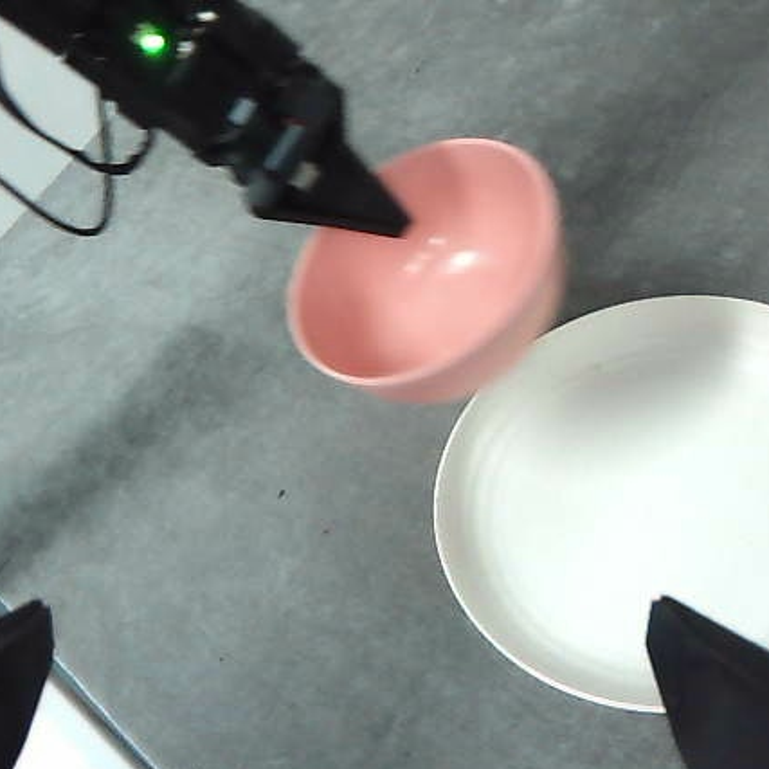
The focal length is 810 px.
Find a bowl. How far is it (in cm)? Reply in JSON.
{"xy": [431, 271], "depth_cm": 40.8}
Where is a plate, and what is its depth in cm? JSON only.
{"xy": [676, 497], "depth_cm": 36.5}
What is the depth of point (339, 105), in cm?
34.5
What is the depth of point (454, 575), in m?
0.378
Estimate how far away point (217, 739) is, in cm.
40.8
